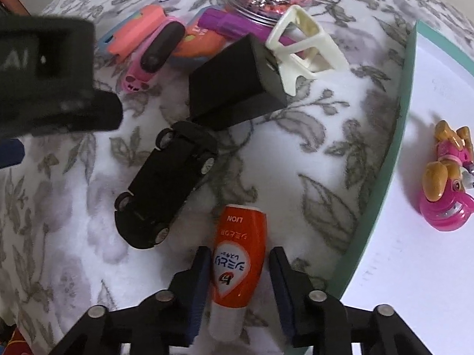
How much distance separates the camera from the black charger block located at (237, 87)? About 0.105 m
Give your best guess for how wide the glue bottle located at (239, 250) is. About 0.024 m
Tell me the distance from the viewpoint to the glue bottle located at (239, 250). About 0.108 m
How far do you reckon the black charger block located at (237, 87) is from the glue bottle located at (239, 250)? About 0.080 m
